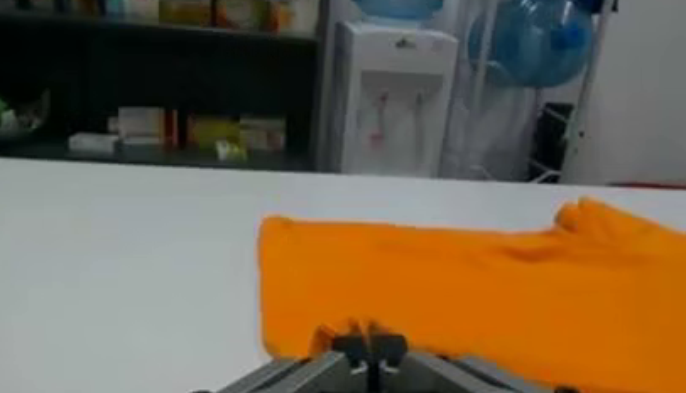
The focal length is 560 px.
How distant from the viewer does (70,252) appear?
47.4 cm

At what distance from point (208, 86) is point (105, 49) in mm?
332

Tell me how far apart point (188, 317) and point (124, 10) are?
1484 mm

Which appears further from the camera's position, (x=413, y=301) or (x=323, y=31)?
(x=323, y=31)

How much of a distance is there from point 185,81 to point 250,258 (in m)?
1.46

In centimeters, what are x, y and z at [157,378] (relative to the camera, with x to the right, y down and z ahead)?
(-11.7, 11.5, 34.5)

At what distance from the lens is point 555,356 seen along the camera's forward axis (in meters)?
0.39

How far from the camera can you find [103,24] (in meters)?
1.51

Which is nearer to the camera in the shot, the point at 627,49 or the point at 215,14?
the point at 215,14

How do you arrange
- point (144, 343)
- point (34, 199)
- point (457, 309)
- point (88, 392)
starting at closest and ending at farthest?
point (88, 392) < point (144, 343) < point (457, 309) < point (34, 199)

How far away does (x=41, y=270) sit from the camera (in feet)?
1.46

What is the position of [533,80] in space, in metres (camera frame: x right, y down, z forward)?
(0.542, -0.332, 1.593)

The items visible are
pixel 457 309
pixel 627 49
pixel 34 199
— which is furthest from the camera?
pixel 627 49

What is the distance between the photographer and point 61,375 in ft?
1.11

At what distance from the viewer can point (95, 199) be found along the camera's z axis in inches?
22.61

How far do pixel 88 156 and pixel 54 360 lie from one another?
1.39 meters

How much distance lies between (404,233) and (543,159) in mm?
1579

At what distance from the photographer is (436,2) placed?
1.59 metres

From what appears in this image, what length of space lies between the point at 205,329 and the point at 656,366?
0.32m

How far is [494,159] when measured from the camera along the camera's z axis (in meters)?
2.09

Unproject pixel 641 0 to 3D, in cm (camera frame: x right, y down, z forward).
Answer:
(104.4, -68.5, 195.0)

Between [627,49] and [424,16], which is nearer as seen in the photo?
[424,16]

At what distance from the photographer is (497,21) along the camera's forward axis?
1.62m
